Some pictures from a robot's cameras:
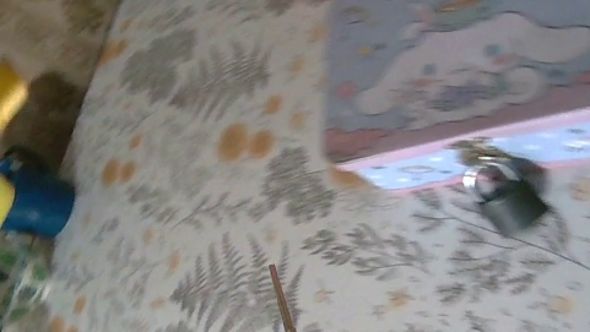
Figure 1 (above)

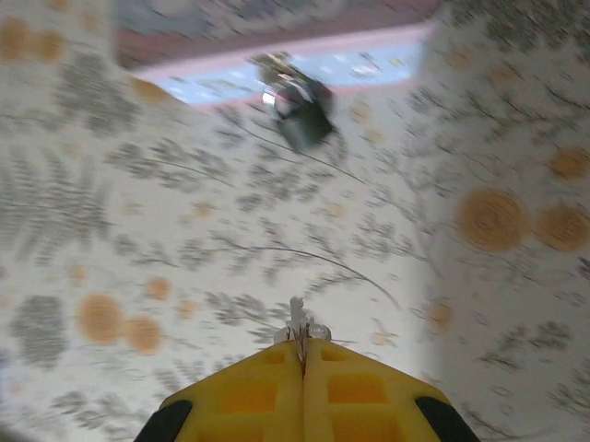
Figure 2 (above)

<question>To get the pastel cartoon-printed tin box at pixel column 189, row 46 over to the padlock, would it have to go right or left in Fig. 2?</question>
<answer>right</answer>
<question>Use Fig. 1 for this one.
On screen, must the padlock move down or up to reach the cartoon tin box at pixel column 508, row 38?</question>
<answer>up</answer>
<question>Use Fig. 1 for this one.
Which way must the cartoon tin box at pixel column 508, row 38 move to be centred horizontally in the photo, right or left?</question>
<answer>left</answer>
